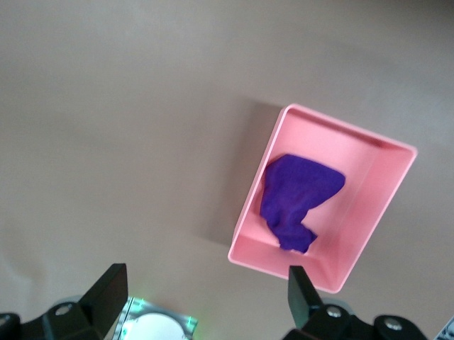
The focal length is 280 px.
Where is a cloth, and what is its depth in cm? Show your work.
Pixel: (300, 183)
Edge pixels: (274, 234), (313, 161)
Span in the image = √((313 - 274)² + (234 - 161)²) = 83 px
Actual span ≈ 17.4 cm
Distance from the camera = focal length · actual span / span in the image = 280 · 17.4 / 83 = 58.7 cm
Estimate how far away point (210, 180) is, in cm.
59.8
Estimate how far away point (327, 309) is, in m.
0.106
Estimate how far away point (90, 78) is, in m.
0.545
